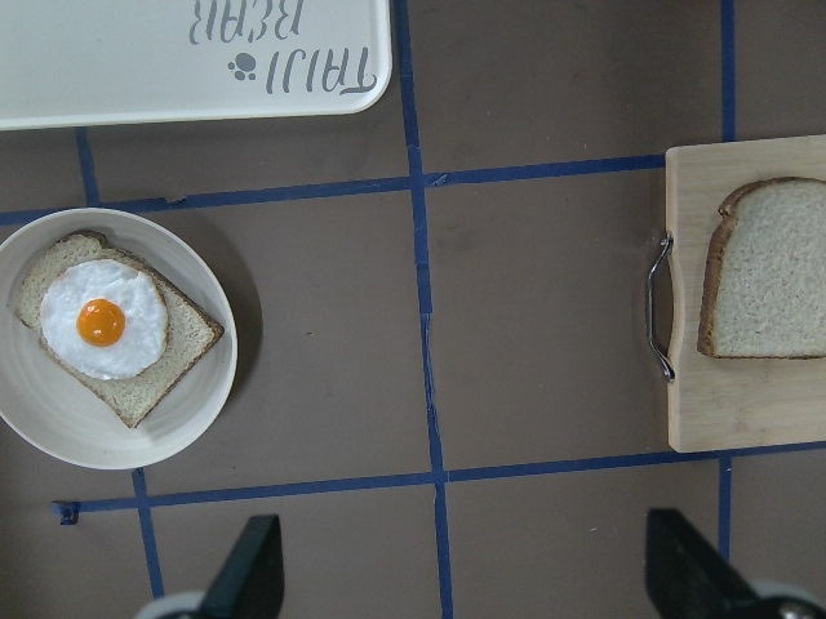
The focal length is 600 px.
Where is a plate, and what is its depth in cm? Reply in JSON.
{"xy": [49, 409], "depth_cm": 47.0}
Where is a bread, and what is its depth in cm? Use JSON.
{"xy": [194, 334], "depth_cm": 45.2}
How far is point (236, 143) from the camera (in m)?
0.449
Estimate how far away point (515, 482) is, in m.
0.497
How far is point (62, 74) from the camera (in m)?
0.437
